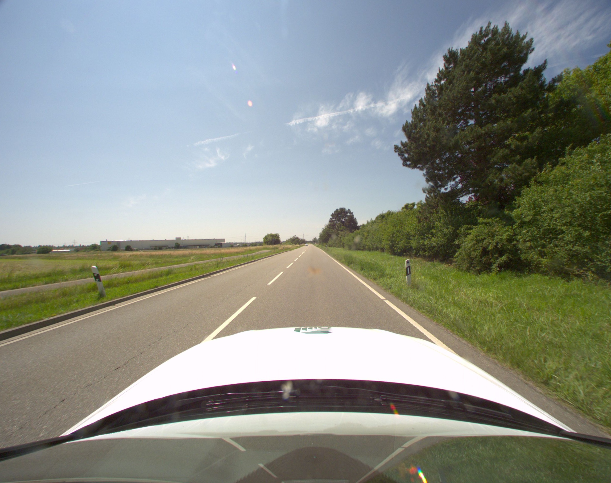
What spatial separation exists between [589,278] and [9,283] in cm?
2208

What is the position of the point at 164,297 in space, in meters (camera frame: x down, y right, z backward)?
(1.81, -4.68, -7.35)

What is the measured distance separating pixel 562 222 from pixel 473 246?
100 inches

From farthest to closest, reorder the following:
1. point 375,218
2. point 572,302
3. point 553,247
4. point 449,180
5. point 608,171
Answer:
point 375,218 → point 449,180 → point 553,247 → point 608,171 → point 572,302

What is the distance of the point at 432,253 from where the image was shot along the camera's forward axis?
13418 millimetres

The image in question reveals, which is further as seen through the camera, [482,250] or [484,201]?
[484,201]

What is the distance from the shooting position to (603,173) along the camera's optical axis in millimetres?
6090

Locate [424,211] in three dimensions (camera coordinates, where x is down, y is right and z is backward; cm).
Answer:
(-176, 715, -1420)

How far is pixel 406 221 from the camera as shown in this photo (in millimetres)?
18442

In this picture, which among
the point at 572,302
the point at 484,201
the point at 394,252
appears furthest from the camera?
the point at 394,252

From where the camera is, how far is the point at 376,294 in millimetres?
6656

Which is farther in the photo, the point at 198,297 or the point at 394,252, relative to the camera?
the point at 394,252

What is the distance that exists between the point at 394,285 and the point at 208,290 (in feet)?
21.0

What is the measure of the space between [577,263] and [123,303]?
13371mm

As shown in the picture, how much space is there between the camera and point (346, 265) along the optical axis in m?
15.2

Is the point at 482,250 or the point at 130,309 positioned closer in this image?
the point at 130,309

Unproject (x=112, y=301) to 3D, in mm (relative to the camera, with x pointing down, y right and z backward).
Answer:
(1776, -5747, -6669)

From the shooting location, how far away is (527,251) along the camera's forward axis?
7.65 m

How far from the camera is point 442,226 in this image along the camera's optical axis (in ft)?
41.4

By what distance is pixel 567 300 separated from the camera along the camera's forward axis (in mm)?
4851

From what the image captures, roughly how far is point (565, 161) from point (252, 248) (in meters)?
53.7

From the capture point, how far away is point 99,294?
6982 mm

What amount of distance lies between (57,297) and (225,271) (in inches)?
302
